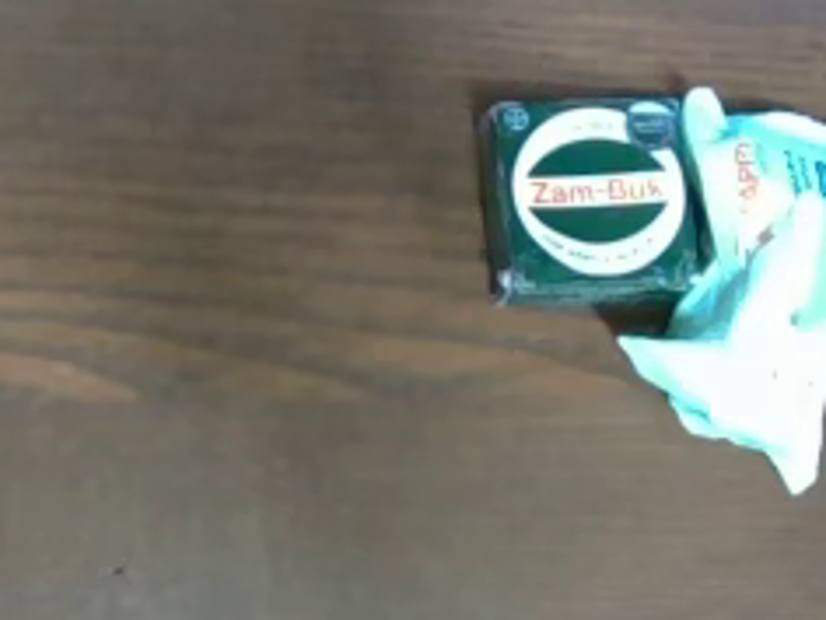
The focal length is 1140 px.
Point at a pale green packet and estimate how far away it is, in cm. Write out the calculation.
Location: (743, 362)
Opposite edges: (711, 437), (797, 116)
Span in pixels = √((797 − 711)² + (437 − 116)²) = 332 px
Actual span ≈ 10.9 cm
Depth = focal length × actual span / span in pixels = 1140 × 10.9 / 332 = 37.4 cm
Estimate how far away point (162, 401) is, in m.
0.364
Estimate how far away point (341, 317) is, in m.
0.373
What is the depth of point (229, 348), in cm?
36.8
